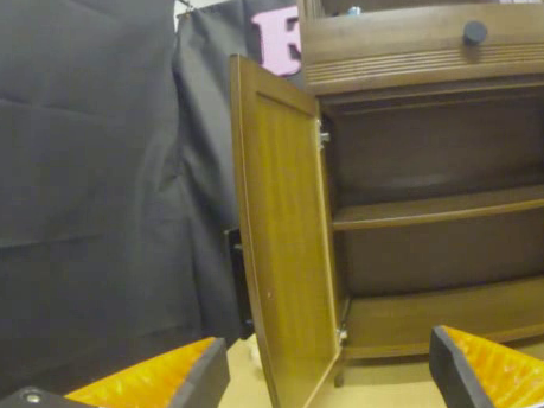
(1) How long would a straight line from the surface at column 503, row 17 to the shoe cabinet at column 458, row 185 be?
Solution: 9.0 inches
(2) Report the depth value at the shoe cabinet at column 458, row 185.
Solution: 15.1 inches
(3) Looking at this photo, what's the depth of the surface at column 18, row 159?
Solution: 16.1 inches
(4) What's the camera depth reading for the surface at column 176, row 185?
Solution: 26.7 inches
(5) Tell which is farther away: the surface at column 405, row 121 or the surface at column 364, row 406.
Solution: the surface at column 405, row 121
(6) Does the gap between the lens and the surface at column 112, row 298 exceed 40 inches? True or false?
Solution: false
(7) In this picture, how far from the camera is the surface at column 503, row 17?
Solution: 7.8 inches
